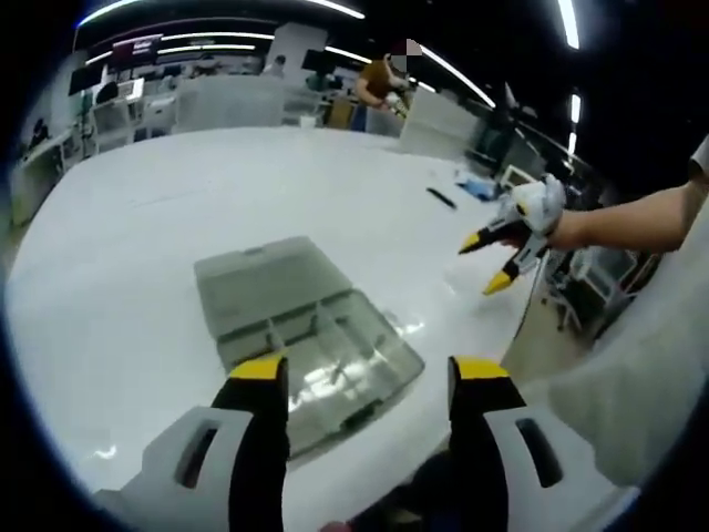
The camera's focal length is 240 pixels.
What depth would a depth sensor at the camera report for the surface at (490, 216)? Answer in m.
0.760 meters.
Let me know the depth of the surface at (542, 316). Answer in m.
1.755 meters.
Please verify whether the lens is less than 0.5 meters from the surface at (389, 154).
Nope.
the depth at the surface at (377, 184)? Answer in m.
0.638 meters.
